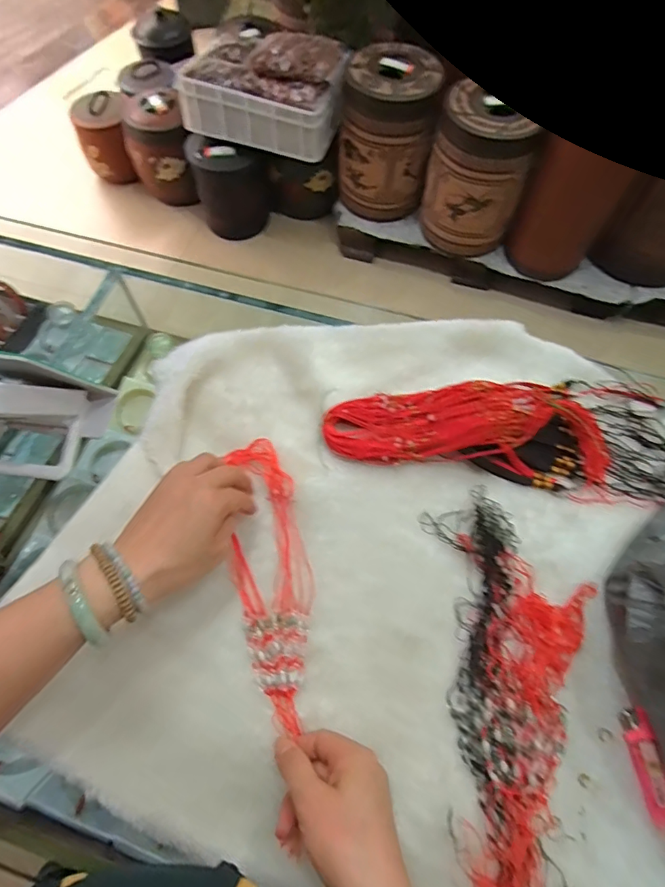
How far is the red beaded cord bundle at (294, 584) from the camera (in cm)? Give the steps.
Edges: (239, 449), (298, 735)
Real size ≈ 26.7 cm
Size in pixels = √((298 − 239)² + (735 − 449)²) = 292 px
Focal length ≈ 490 px
Distance from the camera = focal length × real size / size in pixels = 490 × 26.7 / 292 = 44.8 cm
